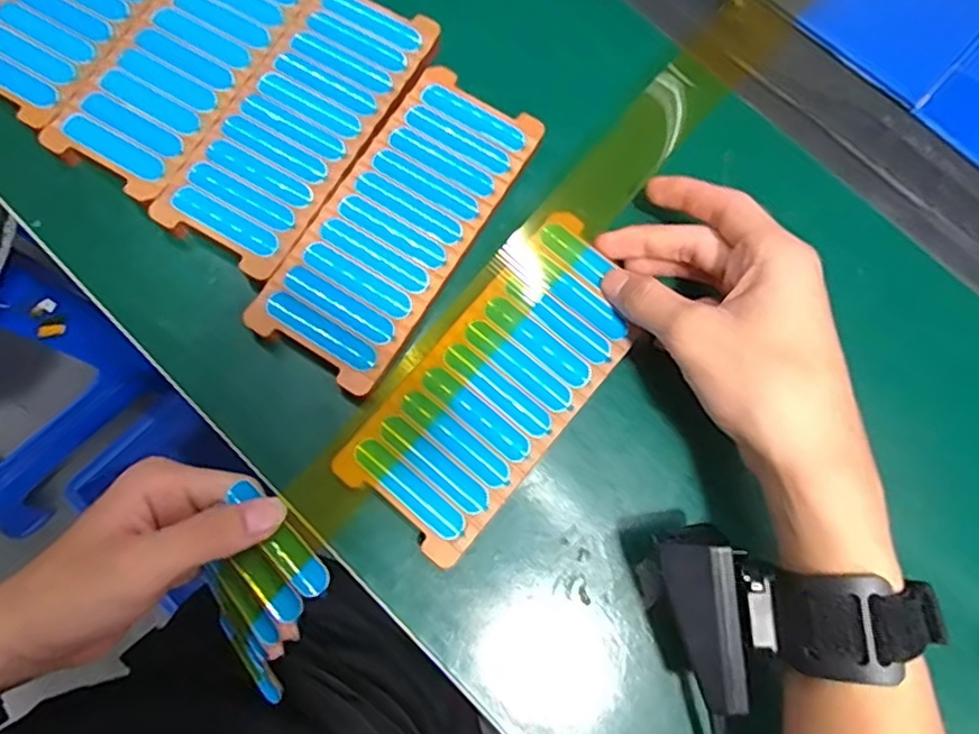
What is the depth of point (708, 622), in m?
0.26
